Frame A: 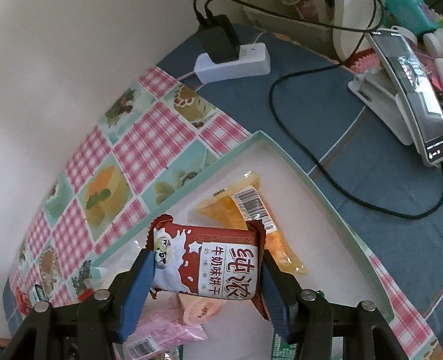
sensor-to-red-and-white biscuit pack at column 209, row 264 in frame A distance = 11cm
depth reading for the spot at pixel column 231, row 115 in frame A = 28cm
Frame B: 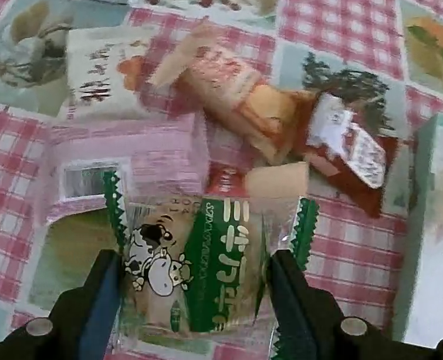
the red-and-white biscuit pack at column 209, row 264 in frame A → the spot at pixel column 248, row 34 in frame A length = 40cm
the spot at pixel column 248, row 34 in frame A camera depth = 34cm
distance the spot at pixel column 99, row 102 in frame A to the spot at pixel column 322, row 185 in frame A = 43cm
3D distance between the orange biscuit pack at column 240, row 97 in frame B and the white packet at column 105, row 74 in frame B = 9cm
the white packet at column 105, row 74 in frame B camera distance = 22cm
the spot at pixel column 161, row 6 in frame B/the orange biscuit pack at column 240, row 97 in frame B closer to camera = The orange biscuit pack at column 240, row 97 in frame B
